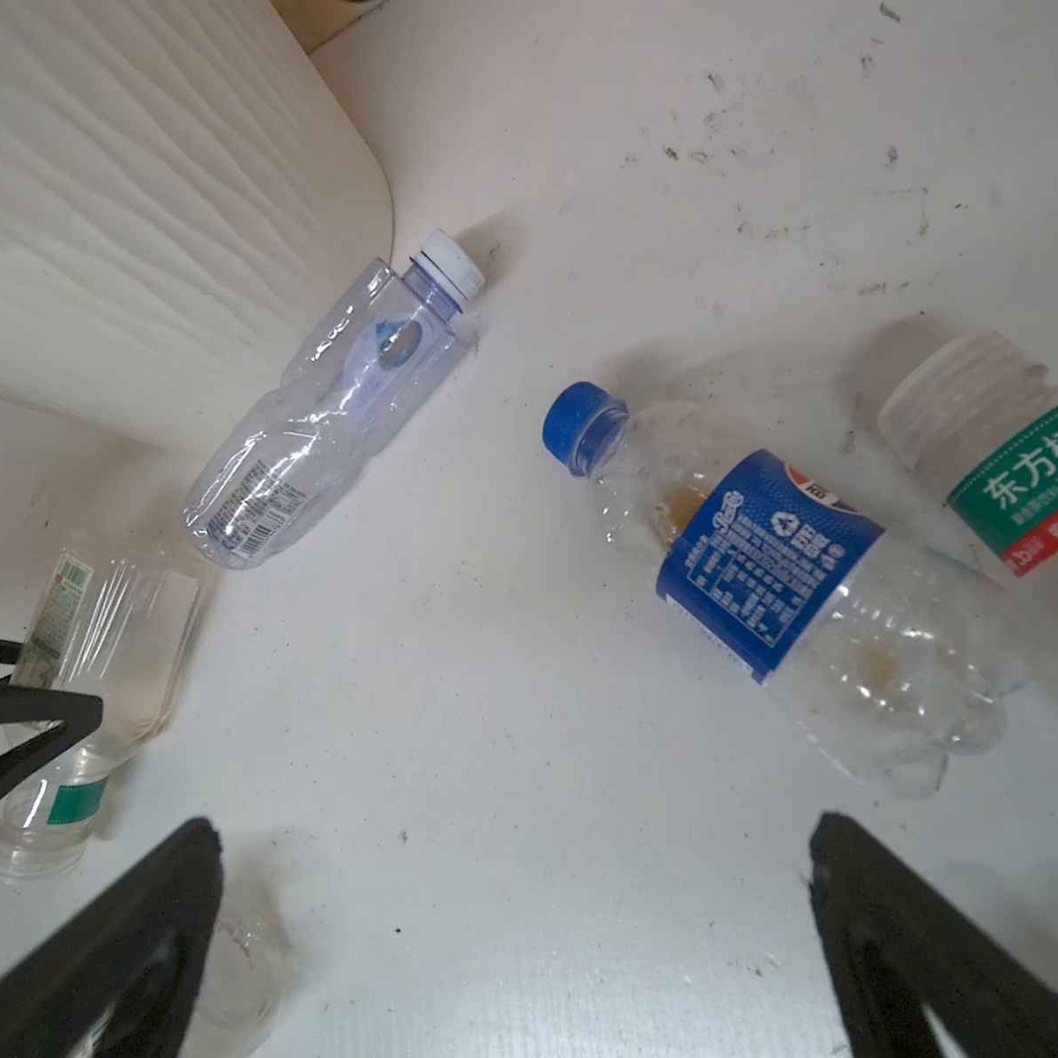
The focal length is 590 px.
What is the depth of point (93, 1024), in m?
0.071
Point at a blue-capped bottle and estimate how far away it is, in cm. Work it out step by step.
Position in the image: (875, 637)
Edge pixels: (727, 652), (825, 488)
Span in pixels = √((825 - 727)² + (652 - 488)²) = 191 px
Physical span ≈ 5.3 cm
Distance from the camera = focal length × physical span / span in pixels = 590 × 5.3 / 191 = 16.4 cm
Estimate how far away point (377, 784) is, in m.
0.267
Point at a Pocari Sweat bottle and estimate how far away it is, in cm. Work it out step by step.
Position in the image: (382, 350)
Edge pixels: (205, 555), (465, 253)
Span in pixels = √((465 - 205)² + (555 - 253)²) = 399 px
Physical span ≈ 18.1 cm
Distance from the camera = focal length × physical span / span in pixels = 590 × 18.1 / 399 = 26.8 cm
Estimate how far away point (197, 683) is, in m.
0.326
